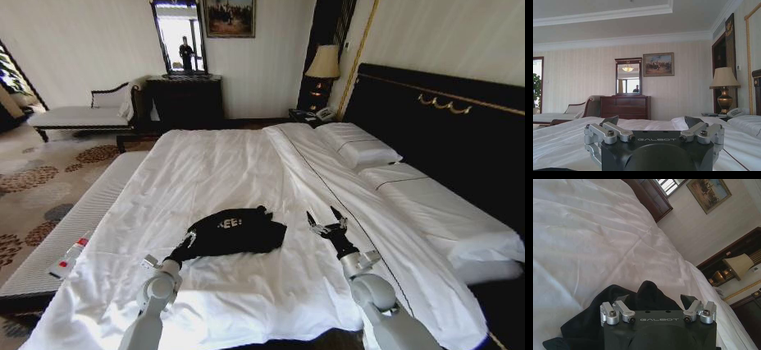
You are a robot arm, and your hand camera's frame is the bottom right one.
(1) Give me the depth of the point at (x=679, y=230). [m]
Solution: 3.305 m.
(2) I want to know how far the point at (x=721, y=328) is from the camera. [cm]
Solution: 79.9 cm.
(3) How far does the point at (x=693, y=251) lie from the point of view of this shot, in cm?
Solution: 347.7 cm.
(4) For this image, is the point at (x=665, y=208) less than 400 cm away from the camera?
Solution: Yes.
